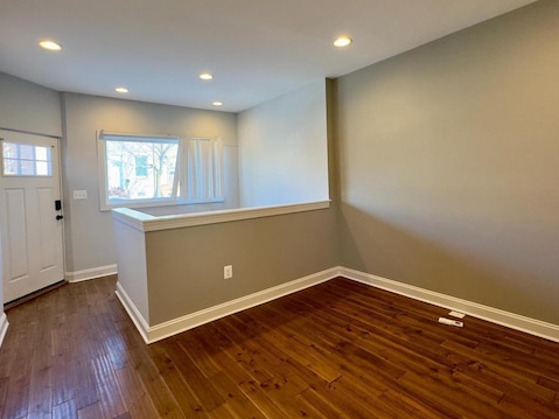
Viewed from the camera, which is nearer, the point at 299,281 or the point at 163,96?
the point at 299,281

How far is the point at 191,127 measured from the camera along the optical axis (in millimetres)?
4913

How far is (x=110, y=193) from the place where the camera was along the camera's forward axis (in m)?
4.33

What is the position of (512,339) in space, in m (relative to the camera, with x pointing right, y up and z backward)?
(1.83, -1.00, -2.40)

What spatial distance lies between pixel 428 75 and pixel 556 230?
5.52ft

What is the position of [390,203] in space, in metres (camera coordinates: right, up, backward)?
(1.23, 0.08, -3.27)

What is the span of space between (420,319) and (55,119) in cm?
484

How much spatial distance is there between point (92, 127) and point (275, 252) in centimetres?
313

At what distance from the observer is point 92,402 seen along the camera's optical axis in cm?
191

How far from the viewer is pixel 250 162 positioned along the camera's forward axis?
5.12 m

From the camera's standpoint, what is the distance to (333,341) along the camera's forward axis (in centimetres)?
247

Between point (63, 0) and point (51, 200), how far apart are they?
9.00ft

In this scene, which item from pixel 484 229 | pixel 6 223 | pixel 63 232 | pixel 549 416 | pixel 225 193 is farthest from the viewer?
pixel 225 193

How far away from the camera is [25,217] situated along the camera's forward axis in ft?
11.6

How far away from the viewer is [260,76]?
3471 mm

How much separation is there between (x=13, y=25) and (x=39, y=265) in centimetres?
271

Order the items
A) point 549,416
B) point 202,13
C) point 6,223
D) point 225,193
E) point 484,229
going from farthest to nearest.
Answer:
point 225,193 → point 6,223 → point 484,229 → point 202,13 → point 549,416

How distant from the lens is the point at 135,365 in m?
2.24

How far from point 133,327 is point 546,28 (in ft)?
13.6

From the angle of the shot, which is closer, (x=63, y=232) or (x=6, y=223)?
(x=6, y=223)

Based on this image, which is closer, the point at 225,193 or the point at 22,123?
the point at 22,123

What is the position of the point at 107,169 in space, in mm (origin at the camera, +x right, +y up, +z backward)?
(-2485, 597, -4278)

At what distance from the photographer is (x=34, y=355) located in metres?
2.41
